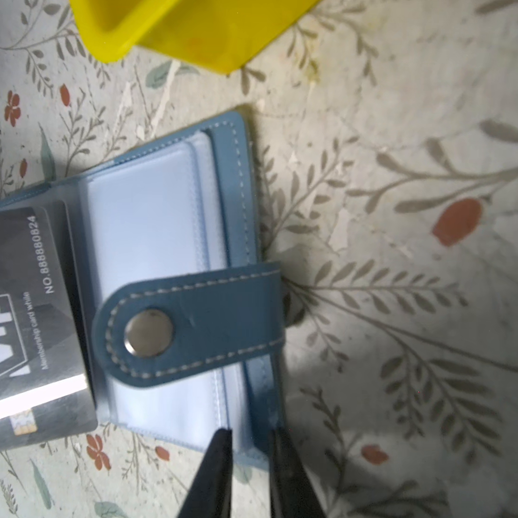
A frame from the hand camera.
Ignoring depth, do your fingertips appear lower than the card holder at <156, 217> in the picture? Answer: Yes
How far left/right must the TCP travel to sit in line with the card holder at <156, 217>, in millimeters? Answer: Left by 34 mm
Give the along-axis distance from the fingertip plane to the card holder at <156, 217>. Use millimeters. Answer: 41 mm
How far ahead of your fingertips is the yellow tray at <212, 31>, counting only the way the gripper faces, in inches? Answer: 0.9 in
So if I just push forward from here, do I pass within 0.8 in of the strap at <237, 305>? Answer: No
